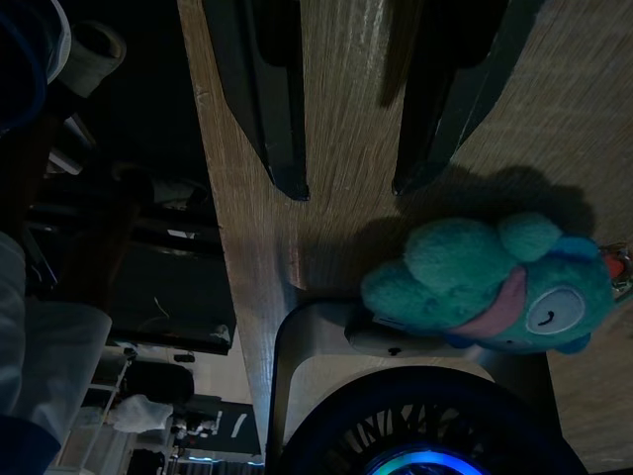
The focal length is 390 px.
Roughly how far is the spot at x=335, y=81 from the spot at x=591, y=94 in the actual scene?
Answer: 0.084 m
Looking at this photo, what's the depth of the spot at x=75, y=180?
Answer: 1.039 m
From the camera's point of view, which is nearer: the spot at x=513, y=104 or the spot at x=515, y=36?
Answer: The spot at x=515, y=36
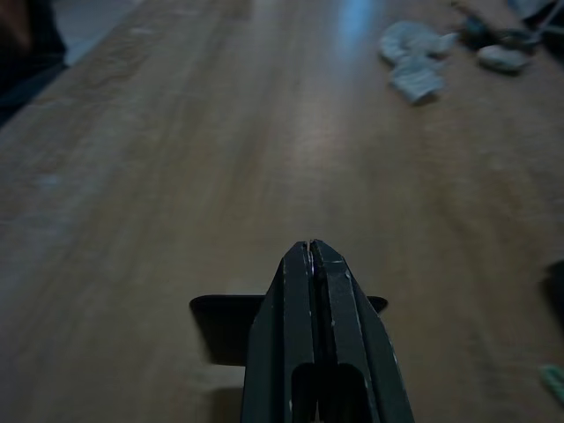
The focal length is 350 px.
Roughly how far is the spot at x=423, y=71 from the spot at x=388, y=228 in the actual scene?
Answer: 0.269 m
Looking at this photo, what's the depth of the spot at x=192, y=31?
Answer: 0.517 m
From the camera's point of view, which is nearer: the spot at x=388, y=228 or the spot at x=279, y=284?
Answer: The spot at x=279, y=284
